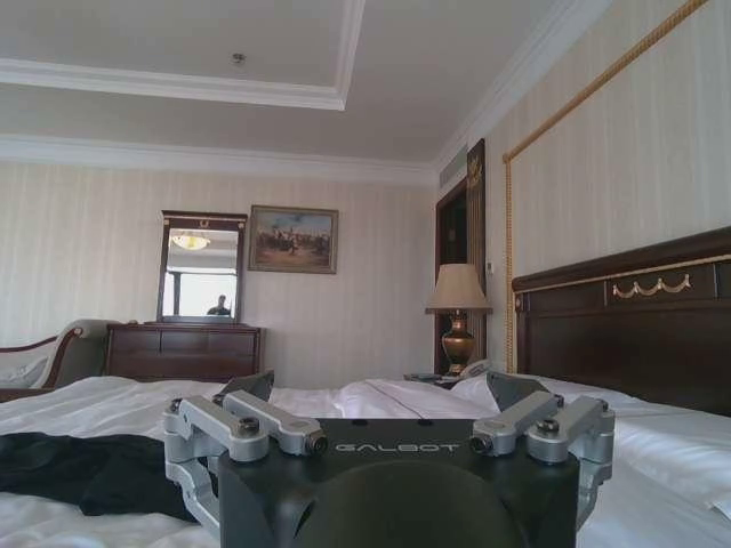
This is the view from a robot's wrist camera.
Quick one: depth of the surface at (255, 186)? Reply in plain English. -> Approximately 4.12 metres.
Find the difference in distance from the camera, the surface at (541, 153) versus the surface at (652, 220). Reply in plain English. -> By about 0.80 metres.
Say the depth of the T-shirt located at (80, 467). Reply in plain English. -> Somewhere near 0.78 metres.
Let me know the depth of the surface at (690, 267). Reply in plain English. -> 1.37 metres, roughly.
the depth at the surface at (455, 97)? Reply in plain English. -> Around 3.14 metres.
